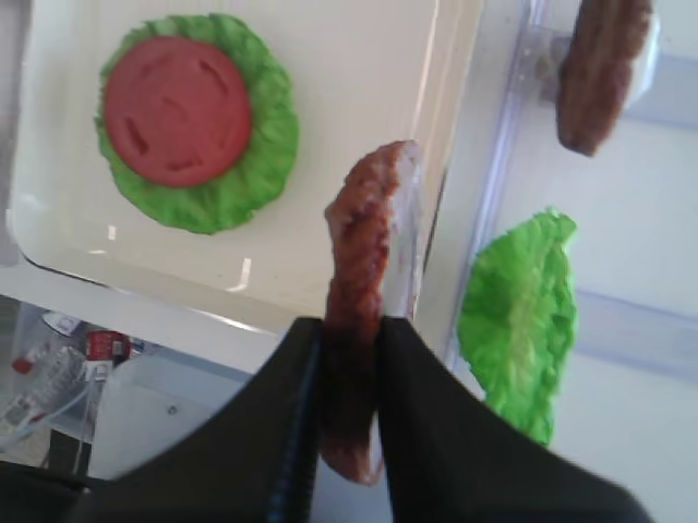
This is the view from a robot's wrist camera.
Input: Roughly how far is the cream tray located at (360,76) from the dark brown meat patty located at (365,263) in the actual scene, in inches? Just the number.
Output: 8.5
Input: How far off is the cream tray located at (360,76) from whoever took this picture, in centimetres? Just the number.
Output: 30.0
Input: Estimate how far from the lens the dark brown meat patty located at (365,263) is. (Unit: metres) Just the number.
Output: 0.107
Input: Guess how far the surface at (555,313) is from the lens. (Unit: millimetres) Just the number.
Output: 208
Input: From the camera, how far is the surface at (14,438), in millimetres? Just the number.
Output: 968
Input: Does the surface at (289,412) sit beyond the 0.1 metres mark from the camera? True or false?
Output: false
